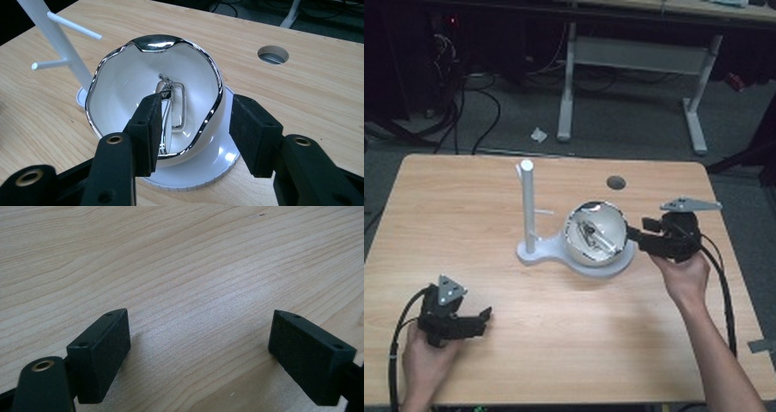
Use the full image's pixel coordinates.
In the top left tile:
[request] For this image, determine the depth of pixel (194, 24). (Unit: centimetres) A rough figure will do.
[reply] About 39 centimetres.
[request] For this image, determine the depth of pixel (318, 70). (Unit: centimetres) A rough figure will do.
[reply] About 28 centimetres.
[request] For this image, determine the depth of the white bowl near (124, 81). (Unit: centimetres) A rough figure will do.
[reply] About 23 centimetres.
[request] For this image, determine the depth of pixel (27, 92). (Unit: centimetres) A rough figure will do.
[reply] About 33 centimetres.
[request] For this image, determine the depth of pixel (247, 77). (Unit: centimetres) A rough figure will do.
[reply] About 29 centimetres.
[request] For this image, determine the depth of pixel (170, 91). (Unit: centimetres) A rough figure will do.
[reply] About 22 centimetres.
